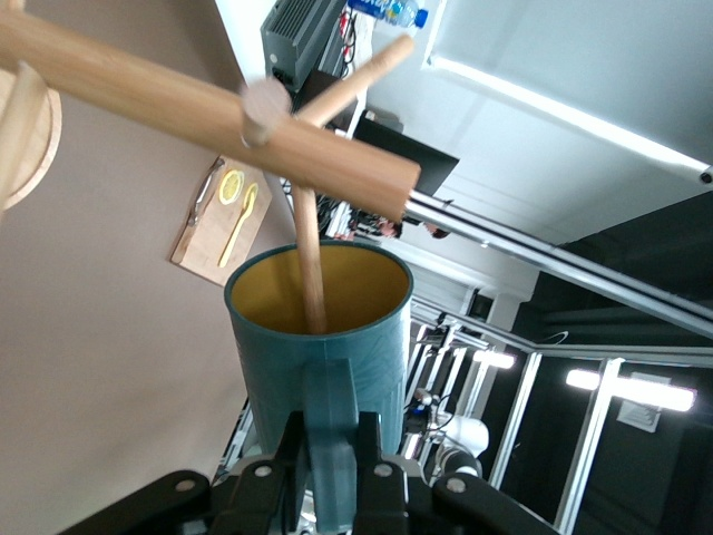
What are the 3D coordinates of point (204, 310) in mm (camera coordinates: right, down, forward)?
(-326, 80, 904)

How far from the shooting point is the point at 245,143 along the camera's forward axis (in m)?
0.16

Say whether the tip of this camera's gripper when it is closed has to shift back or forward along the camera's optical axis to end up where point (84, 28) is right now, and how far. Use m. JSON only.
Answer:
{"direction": "forward", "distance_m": 0.188}

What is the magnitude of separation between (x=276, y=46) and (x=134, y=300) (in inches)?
18.12

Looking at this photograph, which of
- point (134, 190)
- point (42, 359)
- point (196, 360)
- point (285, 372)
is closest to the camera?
point (285, 372)

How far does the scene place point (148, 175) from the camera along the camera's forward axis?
517 millimetres

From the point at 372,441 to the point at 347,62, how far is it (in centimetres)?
108.2

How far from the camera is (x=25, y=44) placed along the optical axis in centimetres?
16.3

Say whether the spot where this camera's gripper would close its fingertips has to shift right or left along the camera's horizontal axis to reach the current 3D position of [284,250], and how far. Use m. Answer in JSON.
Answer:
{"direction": "left", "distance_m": 0.024}

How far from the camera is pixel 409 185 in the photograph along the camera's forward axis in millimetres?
168

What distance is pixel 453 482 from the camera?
0.11 meters

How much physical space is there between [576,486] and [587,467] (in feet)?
0.25

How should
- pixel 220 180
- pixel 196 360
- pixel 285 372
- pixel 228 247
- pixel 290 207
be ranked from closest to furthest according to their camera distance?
1. pixel 285 372
2. pixel 220 180
3. pixel 228 247
4. pixel 196 360
5. pixel 290 207

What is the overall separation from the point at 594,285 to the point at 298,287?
0.82 meters

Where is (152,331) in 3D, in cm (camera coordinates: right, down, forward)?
(-33.5, 9.6, 69.2)

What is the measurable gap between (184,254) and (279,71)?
0.36 meters

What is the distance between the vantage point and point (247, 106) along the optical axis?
15.2 centimetres

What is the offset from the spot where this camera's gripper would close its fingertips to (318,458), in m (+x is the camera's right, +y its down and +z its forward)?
(-0.003, -0.001, -0.023)

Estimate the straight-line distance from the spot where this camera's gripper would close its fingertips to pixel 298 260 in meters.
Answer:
0.08

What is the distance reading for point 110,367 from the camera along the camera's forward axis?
23.76 inches

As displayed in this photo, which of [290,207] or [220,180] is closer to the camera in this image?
[220,180]

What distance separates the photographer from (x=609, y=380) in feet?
4.87

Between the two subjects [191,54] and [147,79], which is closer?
[147,79]

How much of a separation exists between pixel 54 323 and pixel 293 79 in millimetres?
550

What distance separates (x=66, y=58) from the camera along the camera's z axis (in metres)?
0.16

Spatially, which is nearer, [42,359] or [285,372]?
[285,372]

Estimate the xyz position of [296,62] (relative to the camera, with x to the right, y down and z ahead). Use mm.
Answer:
(-108, -359, 737)
